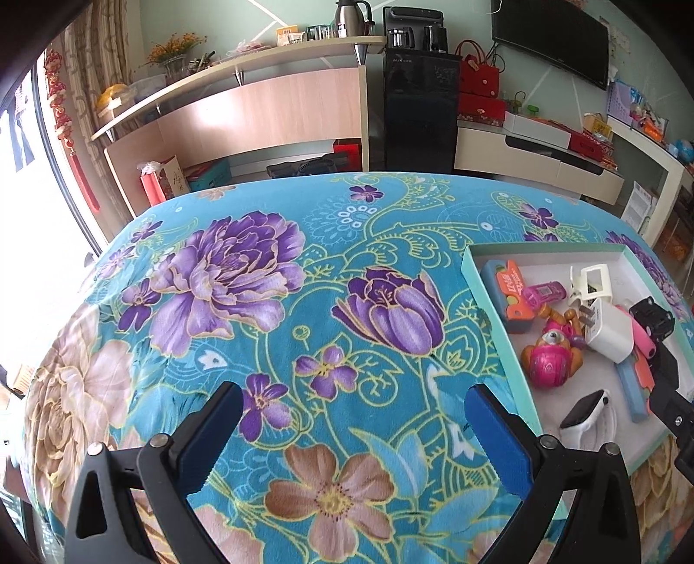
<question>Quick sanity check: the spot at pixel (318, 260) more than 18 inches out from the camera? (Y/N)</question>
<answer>N.</answer>
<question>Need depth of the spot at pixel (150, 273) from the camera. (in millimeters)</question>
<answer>Around 261 millimeters.</answer>
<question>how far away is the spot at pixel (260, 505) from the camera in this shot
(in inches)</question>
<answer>Around 4.7 inches.</answer>
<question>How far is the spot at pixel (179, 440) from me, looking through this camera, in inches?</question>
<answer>Around 2.5 inches.</answer>
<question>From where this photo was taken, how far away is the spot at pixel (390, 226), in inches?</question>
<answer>Around 11.1 inches.</answer>
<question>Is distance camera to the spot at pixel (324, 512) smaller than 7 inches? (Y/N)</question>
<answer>Y.</answer>
